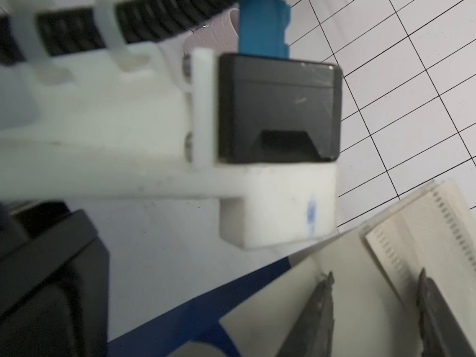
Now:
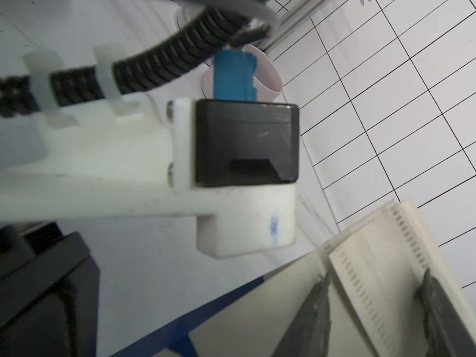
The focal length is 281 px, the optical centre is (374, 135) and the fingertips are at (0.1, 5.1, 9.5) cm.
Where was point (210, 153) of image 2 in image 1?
[237, 121]
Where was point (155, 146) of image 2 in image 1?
[168, 111]
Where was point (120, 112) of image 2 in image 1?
[125, 66]
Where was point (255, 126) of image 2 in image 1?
[291, 89]
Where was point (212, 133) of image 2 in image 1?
[239, 96]
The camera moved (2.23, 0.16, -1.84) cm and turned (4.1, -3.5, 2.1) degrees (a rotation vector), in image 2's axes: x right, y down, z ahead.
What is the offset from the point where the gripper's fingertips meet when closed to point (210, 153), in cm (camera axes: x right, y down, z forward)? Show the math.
Same point in image 1: (237, 121)
Lens distortion: small
Corrected for the turn = (237, 121) rotated by (-4.1, 3.5, -2.1) degrees = (258, 146)
Disparity in x = 258 - 210 = 48 px
Pixels from centre = 258 - 374 = -116 px
Depth = (focal length · move right - pixels from centre · move ahead) / disparity = (281 · 2.23 - (-116) · (-1.84)) / 48 = (626.63 - 213.44) / 48 = 413.19 / 48 = 8.6 cm
Right of the camera = (x - centre x) · depth / focal length = (210 - 374) · 8.6 / 281 = -5.0 cm
Down from the camera = (y - centre y) · depth / focal length = (153 - 135) · 8.6 / 281 = 0.6 cm
From the fingertips = (right, down, depth) - fingertips = (-5.0, 0.6, 8.6) - (0.1, 5.1, 9.5) = (-5.1, -4.5, -0.9) cm
If I closed now, would that point be between the fingertips? no
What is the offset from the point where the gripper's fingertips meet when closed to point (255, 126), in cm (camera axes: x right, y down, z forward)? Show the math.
Same point in image 1: (291, 89)
Lens distortion: small
Corrected for the turn = (291, 89) rotated by (-4.1, 3.5, -2.1) degrees = (309, 113)
Disparity in x = 309 - 255 = 54 px
Pixels from centre = 309 - 374 = -65 px
Depth = (focal length · move right - pixels from centre · move ahead) / disparity = (281 · 2.23 - (-65) · (-1.84)) / 54 = (626.63 - 119.6) / 54 = 507.03 / 54 = 9.4 cm
Right of the camera = (x - centre x) · depth / focal length = (255 - 374) · 9.4 / 281 = -4.0 cm
Down from the camera = (y - centre y) · depth / focal length = (126 - 135) · 9.4 / 281 = -0.3 cm
From the fingertips = (right, down, depth) - fingertips = (-4.0, -0.3, 9.4) - (0.1, 5.1, 9.5) = (-4.1, -5.4, -0.1) cm
If I closed now, would that point be between the fingertips? no
